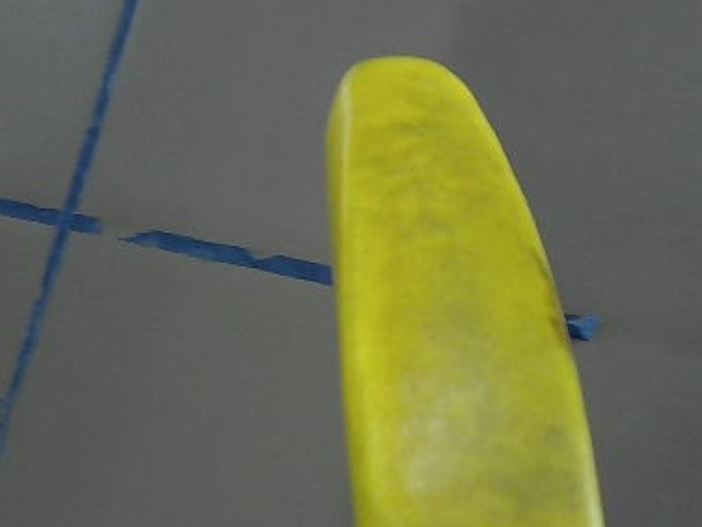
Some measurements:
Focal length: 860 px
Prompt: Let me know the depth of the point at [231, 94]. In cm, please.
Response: It's about 48.6 centimetres away.

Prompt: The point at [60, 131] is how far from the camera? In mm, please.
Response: 526 millimetres.

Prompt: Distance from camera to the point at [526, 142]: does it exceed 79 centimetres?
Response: no

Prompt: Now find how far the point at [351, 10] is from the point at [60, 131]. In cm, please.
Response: Somewhere around 19.3 centimetres.

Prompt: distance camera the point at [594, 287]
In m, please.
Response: 0.389 metres, roughly.

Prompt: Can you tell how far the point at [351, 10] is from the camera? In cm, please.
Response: Its depth is about 46.9 centimetres.

